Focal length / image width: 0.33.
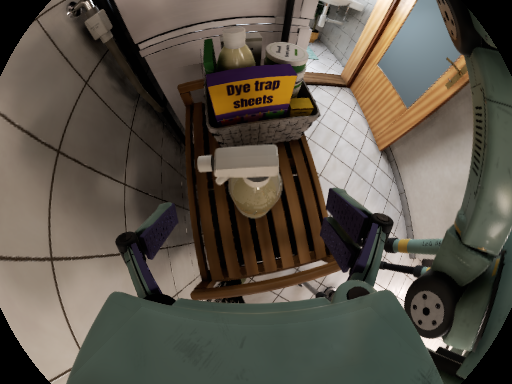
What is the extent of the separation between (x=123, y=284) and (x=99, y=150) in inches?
13.82

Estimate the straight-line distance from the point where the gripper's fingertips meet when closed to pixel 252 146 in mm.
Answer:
64

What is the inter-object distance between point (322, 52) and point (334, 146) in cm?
141.4

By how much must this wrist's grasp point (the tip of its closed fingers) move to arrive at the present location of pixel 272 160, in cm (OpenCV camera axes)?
(1.9, -4.5, 2.0)

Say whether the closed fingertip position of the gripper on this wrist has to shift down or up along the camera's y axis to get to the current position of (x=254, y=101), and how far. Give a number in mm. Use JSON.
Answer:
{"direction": "up", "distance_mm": 174}

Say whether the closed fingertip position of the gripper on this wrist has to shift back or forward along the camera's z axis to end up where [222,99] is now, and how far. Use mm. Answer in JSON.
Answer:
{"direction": "forward", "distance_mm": 113}

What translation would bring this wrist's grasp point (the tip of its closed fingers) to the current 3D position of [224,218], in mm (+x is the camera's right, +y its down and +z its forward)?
(-66, 42, 238)

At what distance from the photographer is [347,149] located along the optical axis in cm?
115.2

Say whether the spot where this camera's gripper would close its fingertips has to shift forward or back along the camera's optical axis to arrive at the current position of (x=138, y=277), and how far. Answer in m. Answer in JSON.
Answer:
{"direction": "back", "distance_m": 0.076}

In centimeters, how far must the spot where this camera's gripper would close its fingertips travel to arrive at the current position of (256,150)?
6.0

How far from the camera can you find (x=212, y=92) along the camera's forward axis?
0.221m

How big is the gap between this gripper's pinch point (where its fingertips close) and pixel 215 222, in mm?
405

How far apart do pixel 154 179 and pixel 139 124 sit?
23.2 centimetres

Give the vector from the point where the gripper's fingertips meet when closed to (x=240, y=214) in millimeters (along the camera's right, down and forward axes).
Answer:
(-30, 33, 241)

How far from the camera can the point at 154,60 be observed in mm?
361

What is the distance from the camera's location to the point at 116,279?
0.277 meters

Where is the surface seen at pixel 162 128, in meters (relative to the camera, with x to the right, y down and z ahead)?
(-0.471, -0.320, 0.722)

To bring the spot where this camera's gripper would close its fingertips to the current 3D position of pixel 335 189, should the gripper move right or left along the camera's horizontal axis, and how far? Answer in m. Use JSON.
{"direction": "right", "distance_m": 0.063}

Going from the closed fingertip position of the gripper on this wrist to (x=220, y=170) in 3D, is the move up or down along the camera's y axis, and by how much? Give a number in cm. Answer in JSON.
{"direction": "up", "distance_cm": 3.6}

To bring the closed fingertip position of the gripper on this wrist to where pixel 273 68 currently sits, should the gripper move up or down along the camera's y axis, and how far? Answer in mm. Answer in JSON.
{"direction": "up", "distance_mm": 214}
